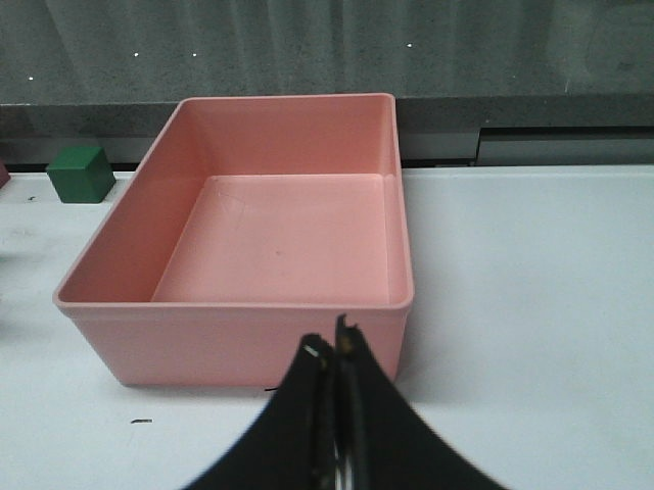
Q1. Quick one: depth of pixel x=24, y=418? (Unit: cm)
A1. Pixel x=24, y=418 sits about 38.3 cm away.

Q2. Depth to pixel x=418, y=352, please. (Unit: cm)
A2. I'd estimate 41.0 cm.

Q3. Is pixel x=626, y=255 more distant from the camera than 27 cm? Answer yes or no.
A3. yes

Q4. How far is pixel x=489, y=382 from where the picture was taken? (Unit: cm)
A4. The camera is 38.6 cm from pixel x=489, y=382.

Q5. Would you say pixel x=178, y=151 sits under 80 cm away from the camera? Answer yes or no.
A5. yes

